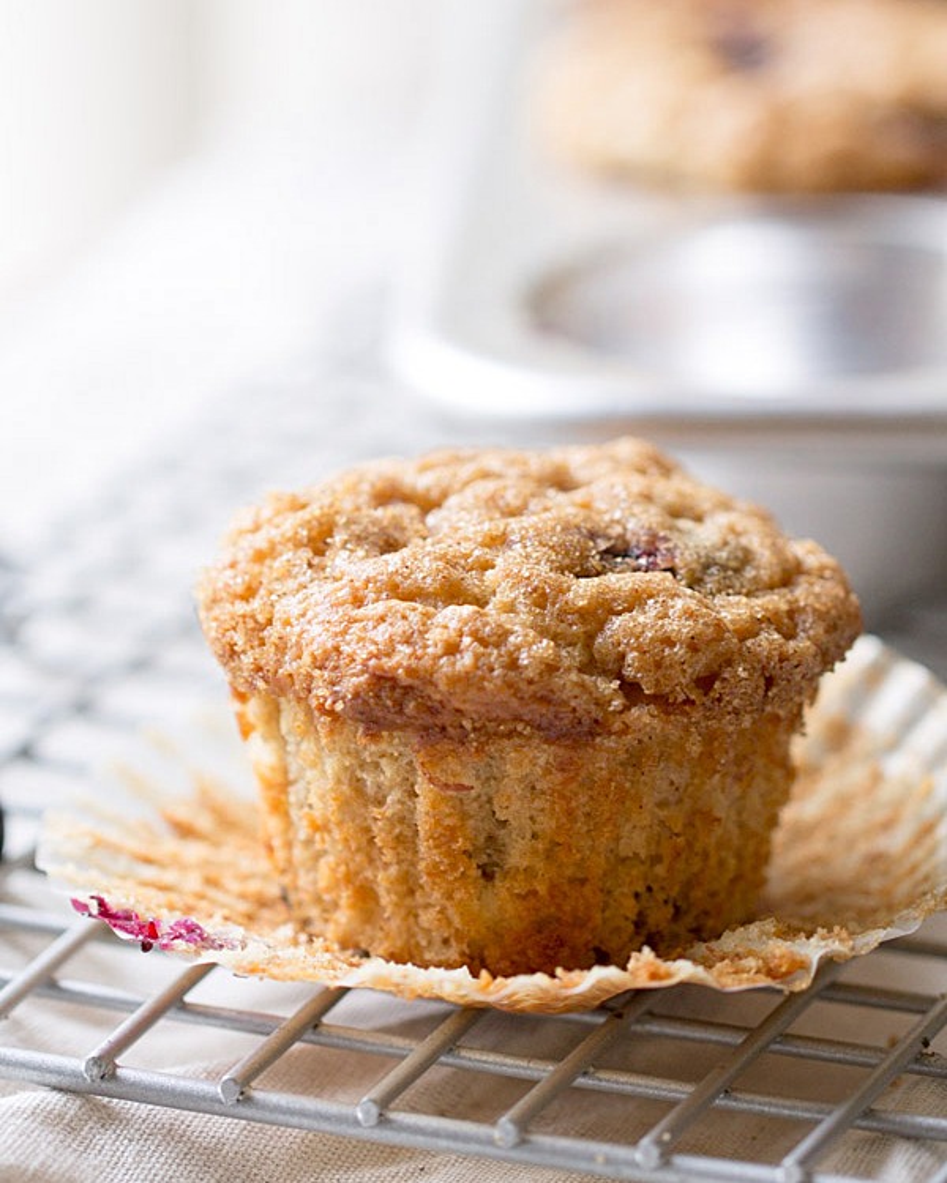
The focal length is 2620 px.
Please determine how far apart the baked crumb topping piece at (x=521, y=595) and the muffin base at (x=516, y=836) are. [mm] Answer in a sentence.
The real-world distance between the baked crumb topping piece at (x=521, y=595) and the muffin base at (x=516, y=836) is approximately 30 millimetres.

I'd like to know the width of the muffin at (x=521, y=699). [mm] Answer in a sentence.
The span of the muffin at (x=521, y=699) from edge to edge is 70 millimetres.

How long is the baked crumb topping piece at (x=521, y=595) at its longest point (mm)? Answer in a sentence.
Taking its longest dimension, the baked crumb topping piece at (x=521, y=595) measures about 79 millimetres.

